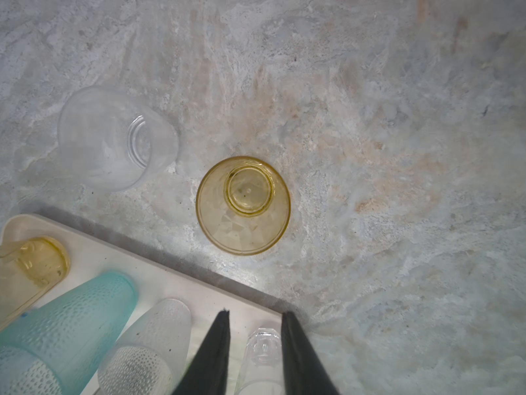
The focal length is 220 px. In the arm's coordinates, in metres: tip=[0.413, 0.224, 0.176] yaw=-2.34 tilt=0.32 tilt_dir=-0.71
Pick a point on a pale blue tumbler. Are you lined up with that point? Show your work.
Pale blue tumbler: at (43, 357)
Where the gripper would land: (263, 222)
Error right in the image ≈ -0.160 m
Error up in the image ≈ -0.068 m
Image right, in the arm's axes = (cos(yaw), sin(yaw)) = (cos(-2.34), sin(-2.34)) = (-0.696, -0.718)
Image up, in the arm's axes = (-sin(yaw), cos(yaw)) = (0.718, -0.696)
Move = error right × image right + error up × image up = -0.160 × (-0.696, -0.718) + (-0.068) × (0.718, -0.696) = (0.063, 0.162) m
New position = tip + move = (0.413, 0.224) + (0.063, 0.162) = (0.476, 0.386) m
Distance to move = √(0.063² + 0.162²) = 0.174 m
Lined up (within 0.02 m)? 0.174 ≥ 0.02, so no
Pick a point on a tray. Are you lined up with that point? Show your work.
Tray: at (93, 255)
Where the gripper would land: (263, 222)
Error right in the image ≈ -0.208 m
Error up in the image ≈ -0.043 m
Image right, in the arm's axes = (cos(yaw), sin(yaw)) = (cos(-2.34), sin(-2.34)) = (-0.696, -0.718)
Image up, in the arm's axes = (-sin(yaw), cos(yaw)) = (0.718, -0.696)
Move = error right × image right + error up × image up = -0.208 × (-0.696, -0.718) + (-0.043) × (0.718, -0.696) = (0.114, 0.179) m
New position = tip + move = (0.413, 0.224) + (0.114, 0.179) = (0.527, 0.403) m
Distance to move = √(0.114² + 0.179²) = 0.212 m
Lined up (within 0.02 m)? 0.212 ≥ 0.02, so no
